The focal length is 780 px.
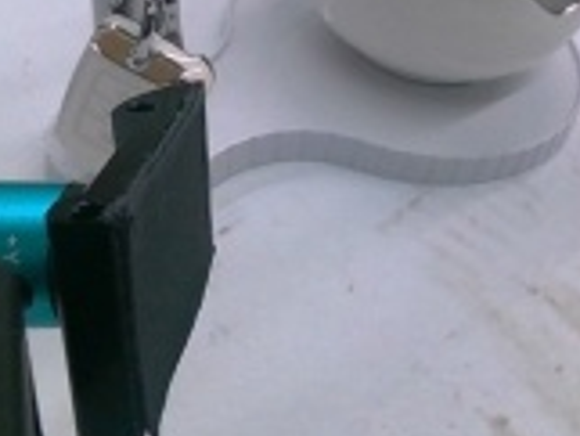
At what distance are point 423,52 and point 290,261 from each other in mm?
94

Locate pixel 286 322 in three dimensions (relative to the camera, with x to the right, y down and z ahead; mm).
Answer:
(-1, 33, 259)

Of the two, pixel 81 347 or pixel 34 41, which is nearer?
pixel 81 347

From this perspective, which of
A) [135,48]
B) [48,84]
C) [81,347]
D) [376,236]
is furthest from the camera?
[48,84]

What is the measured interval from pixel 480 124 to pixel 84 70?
6.30 inches

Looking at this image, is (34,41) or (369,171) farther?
(34,41)

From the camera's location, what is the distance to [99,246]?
0.247ft

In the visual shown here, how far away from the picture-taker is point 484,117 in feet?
1.059

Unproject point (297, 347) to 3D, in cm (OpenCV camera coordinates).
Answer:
(0.3, 4.0, 25.3)

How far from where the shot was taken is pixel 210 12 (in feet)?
1.161

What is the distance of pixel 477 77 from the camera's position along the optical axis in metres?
0.303

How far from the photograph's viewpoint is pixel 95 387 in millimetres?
81

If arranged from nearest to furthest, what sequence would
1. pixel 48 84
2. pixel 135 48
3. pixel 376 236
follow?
pixel 135 48
pixel 376 236
pixel 48 84

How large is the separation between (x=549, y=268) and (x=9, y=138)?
20.6 centimetres

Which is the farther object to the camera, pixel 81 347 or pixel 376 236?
pixel 376 236

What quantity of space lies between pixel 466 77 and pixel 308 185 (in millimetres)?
76

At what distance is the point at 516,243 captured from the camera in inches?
11.63

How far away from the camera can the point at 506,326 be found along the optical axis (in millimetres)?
269

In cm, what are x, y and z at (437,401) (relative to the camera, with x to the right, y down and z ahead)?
(4.6, 5.6, 24.7)

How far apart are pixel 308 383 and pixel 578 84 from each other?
0.198 metres

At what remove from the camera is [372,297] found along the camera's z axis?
10.62 inches

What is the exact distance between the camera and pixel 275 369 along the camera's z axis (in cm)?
24.7

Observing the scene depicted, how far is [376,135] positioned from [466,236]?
52 millimetres
